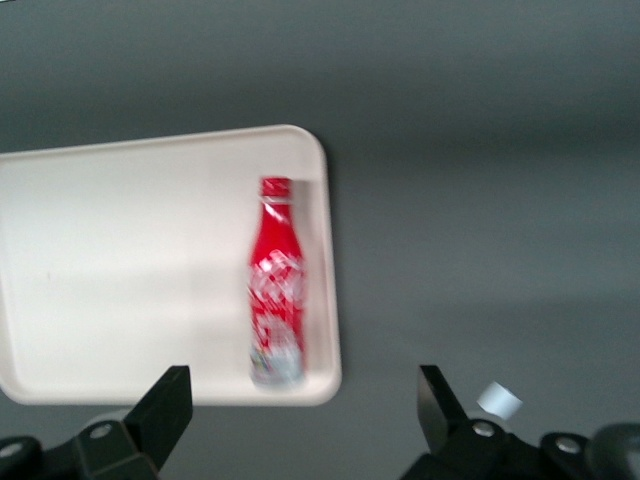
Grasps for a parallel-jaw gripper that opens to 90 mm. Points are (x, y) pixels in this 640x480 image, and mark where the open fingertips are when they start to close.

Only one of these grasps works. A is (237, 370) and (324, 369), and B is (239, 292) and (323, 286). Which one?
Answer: B

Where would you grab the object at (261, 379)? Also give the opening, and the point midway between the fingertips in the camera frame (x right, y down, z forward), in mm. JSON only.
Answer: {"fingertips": [[244, 282], [316, 286]], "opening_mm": 71, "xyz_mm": [-43, 43, 374]}

